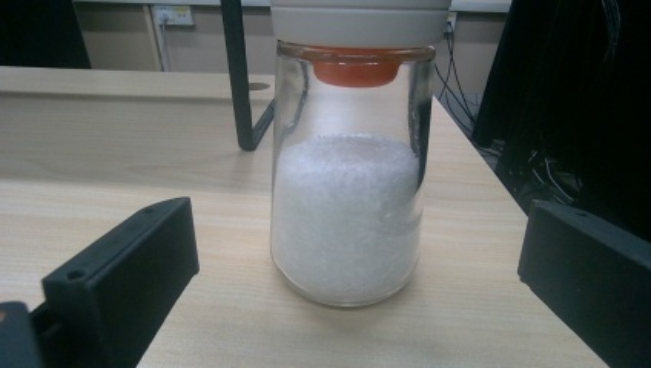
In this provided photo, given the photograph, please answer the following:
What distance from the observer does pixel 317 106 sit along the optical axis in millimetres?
109

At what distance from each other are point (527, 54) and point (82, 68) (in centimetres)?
180.4

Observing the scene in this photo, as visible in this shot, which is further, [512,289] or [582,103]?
[582,103]

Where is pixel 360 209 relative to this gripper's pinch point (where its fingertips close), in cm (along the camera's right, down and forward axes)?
(0.3, 0.2, 0.6)

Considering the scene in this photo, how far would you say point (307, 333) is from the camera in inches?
5.27

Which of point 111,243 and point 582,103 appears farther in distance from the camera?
point 582,103

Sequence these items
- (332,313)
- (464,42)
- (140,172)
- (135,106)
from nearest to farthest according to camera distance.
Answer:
1. (332,313)
2. (140,172)
3. (135,106)
4. (464,42)

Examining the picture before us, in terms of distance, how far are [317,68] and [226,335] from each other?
107 mm

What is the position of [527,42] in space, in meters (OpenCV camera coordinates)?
(0.658, -0.463, 1.078)

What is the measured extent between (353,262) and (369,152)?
0.140ft

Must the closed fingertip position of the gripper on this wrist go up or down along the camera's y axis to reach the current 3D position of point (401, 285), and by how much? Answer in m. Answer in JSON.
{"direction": "down", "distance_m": 0.037}

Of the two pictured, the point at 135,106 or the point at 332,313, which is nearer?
the point at 332,313

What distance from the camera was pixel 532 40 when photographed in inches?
42.22

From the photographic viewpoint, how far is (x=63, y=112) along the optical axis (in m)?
0.371

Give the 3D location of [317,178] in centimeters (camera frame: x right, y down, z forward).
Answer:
(-0.3, -0.2, 11.8)

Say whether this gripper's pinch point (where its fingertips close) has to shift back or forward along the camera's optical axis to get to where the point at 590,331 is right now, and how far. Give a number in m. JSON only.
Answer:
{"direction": "back", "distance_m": 0.042}

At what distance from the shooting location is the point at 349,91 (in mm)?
104

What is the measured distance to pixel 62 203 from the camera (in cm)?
21.3

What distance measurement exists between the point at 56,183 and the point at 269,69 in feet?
4.670

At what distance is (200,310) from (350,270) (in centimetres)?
6.9

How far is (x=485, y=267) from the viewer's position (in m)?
0.167

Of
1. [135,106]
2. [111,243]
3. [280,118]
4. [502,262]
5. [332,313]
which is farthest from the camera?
[135,106]

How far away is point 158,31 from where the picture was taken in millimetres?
1505

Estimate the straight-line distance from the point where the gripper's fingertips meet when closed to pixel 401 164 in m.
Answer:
0.023

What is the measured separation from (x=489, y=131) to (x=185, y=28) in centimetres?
137.1

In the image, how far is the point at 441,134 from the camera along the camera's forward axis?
12.72 inches

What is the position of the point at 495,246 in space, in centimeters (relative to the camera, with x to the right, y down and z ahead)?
(9.2, 3.4, 18.1)
